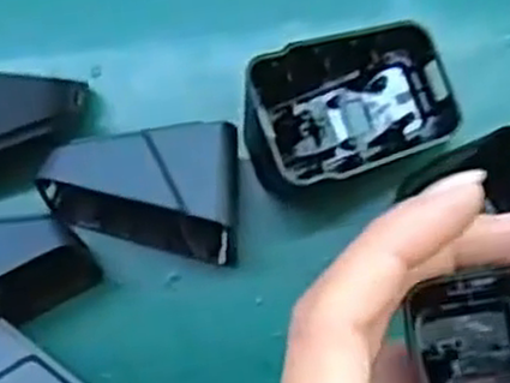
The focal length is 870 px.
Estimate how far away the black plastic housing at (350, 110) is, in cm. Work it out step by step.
Opposite edges: (244, 141), (446, 73)
True size ≈ 7.2 cm
Size in the image = √((446 - 244)² + (141 - 73)²) = 213 px
Depth = focal length · true size / size in the image = 870 · 7.2 / 213 = 29.4 cm
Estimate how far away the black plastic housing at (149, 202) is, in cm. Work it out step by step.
Opposite edges: (36, 186), (237, 186)
True size ≈ 6.8 cm
Size in the image = 237 - 36 = 201 px
Depth = focal length · true size / size in the image = 870 · 6.8 / 201 = 29.4 cm
